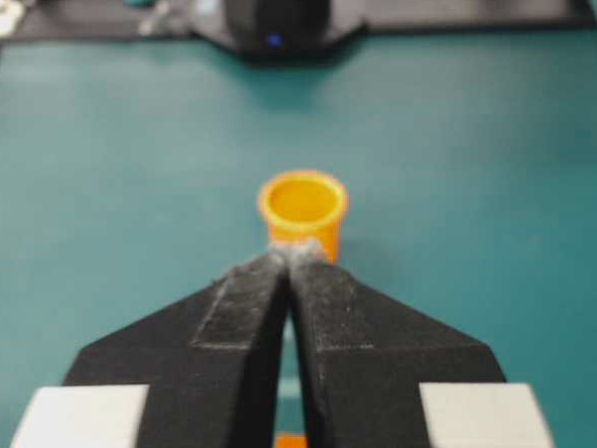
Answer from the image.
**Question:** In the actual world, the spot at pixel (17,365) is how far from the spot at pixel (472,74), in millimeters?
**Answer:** 518 mm

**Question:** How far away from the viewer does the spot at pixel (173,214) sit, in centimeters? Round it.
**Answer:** 55 cm

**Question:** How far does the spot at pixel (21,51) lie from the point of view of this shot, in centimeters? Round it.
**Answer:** 74 cm

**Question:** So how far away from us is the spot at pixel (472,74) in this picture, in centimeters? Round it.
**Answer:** 69 cm

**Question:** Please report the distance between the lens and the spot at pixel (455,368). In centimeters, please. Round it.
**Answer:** 8 cm

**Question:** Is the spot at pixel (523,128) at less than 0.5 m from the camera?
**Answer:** no

